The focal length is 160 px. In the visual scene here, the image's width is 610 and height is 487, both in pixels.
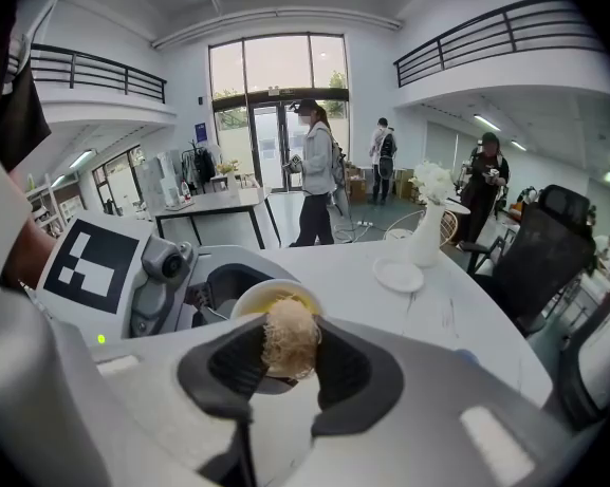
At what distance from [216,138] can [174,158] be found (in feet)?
4.027

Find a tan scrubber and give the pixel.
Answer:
(290, 339)

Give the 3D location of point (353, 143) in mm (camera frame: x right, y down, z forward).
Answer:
(1221, -2444, 3430)

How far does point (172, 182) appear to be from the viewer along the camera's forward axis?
122.44 inches

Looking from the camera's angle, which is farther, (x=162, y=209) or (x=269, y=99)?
(x=269, y=99)

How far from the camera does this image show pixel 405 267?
1.473 feet

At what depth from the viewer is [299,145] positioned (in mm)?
3604

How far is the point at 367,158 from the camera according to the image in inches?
142.19

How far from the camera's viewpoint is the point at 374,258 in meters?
0.505

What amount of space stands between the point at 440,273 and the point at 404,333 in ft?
0.885

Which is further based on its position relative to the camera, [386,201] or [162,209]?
[386,201]

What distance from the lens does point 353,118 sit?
3.133 m

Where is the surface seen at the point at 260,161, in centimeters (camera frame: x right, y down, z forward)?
(-113.0, -212.7, 370.9)

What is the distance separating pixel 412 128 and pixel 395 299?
16.478ft

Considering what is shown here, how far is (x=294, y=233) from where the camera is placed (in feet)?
7.899

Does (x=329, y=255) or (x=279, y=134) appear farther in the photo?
(x=279, y=134)

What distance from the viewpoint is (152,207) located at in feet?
10.936

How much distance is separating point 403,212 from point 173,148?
5.676m
